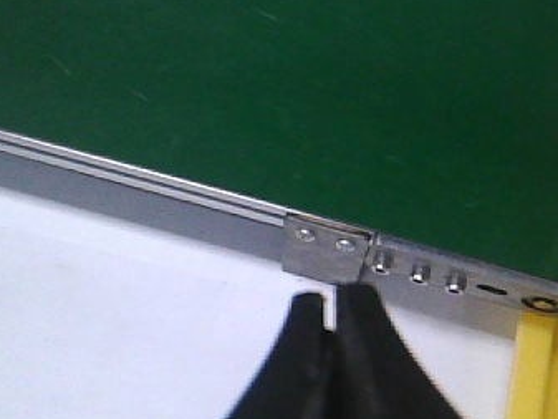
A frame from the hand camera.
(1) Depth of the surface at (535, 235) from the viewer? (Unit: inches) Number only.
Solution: 11.9
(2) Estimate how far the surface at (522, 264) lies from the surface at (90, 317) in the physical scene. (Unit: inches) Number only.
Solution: 7.1
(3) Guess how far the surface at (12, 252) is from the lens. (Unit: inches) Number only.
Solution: 14.5
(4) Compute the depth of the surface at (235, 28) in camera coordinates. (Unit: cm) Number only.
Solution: 32.8
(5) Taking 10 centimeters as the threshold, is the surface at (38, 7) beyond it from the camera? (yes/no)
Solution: Yes.
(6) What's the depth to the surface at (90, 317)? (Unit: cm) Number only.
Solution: 35.9
